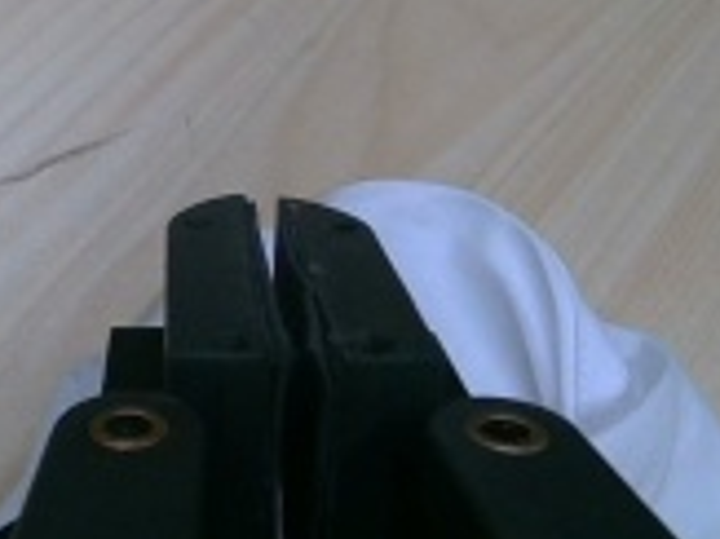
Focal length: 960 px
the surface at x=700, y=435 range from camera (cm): 19.9
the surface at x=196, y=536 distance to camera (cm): 6.3
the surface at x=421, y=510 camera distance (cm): 7.7
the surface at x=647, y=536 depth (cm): 6.7
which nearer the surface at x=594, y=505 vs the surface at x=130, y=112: surface at x=594, y=505
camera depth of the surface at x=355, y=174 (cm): 21.3
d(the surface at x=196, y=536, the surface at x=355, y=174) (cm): 15.5
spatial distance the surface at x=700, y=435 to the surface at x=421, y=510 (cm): 13.6
